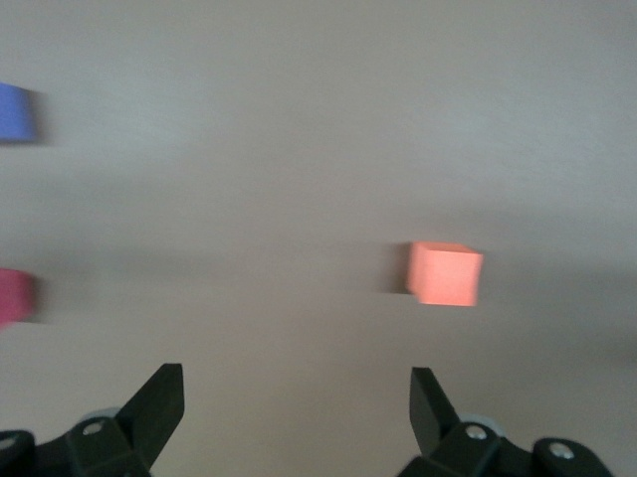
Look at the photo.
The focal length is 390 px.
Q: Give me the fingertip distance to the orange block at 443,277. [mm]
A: 317mm
